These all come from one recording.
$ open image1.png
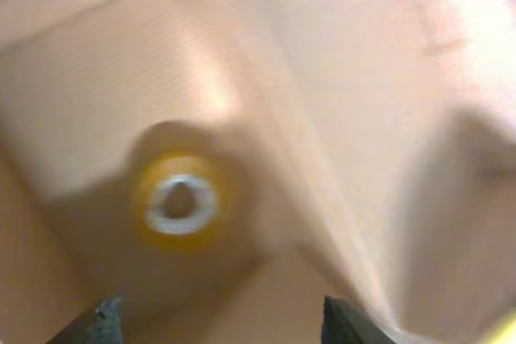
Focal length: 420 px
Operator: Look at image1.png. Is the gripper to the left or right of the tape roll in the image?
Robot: Right
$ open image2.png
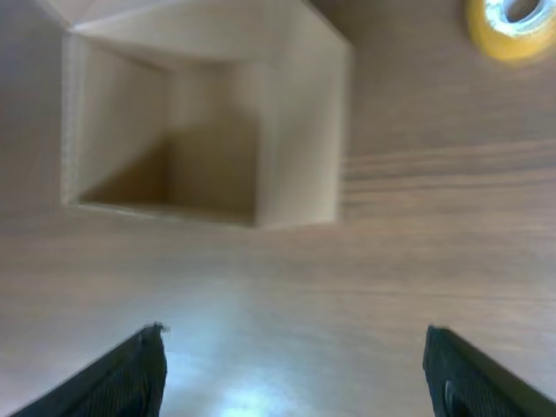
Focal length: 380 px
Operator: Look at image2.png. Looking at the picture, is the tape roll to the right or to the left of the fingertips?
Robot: Right
